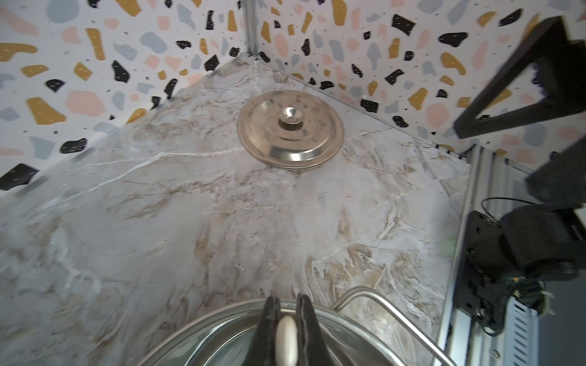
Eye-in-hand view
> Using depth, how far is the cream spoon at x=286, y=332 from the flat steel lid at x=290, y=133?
43.5 cm.
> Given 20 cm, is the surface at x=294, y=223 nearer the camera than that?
No.
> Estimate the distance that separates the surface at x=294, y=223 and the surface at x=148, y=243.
24.8 cm.
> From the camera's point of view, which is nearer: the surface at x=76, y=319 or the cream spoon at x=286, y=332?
The cream spoon at x=286, y=332.
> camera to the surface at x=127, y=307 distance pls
29.5 cm.
